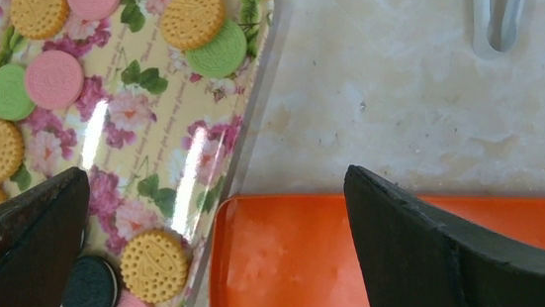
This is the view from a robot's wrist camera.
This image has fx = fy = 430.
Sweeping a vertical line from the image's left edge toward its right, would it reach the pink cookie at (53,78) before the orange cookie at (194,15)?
yes
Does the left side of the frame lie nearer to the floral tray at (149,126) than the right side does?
yes
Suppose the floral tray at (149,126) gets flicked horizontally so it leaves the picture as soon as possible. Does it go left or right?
left
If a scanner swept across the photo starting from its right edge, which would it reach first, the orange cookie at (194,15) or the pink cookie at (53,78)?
the orange cookie
